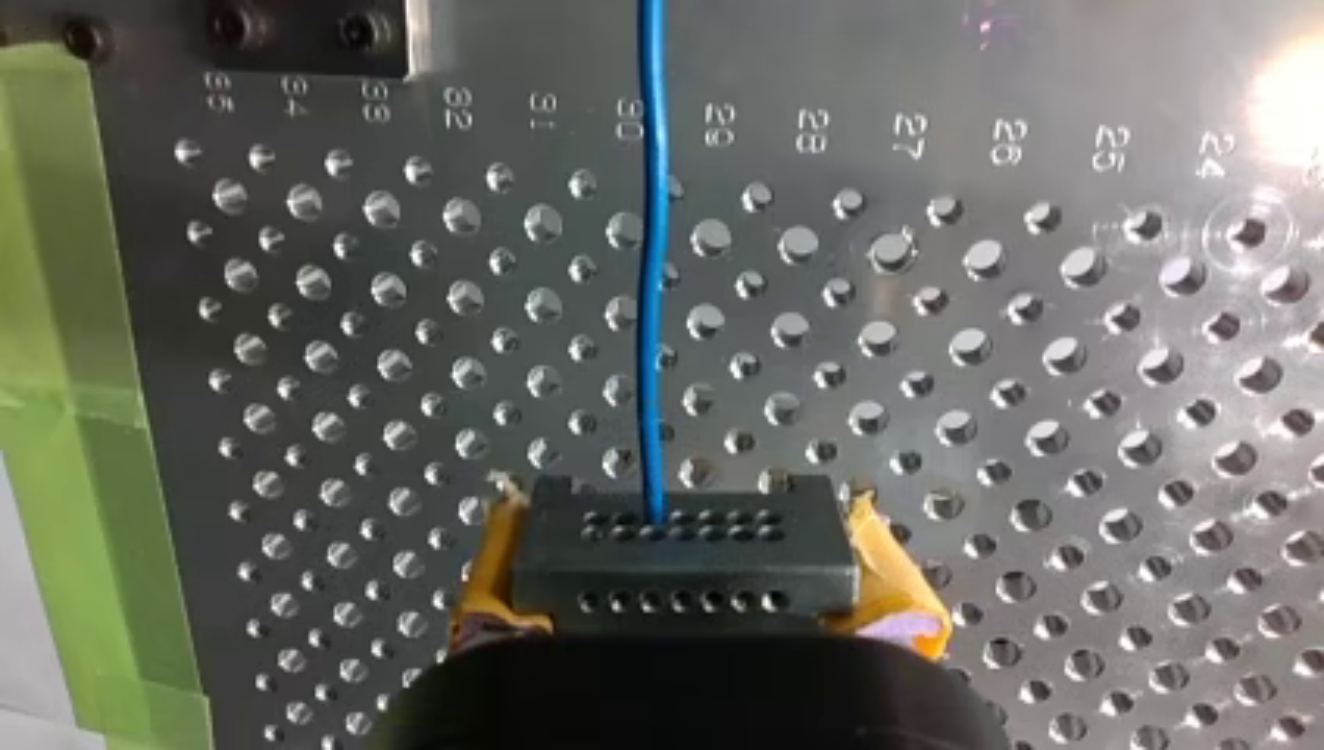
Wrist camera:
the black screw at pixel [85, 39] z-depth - 22.3 cm.
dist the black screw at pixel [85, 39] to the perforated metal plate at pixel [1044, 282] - 22.8 cm.
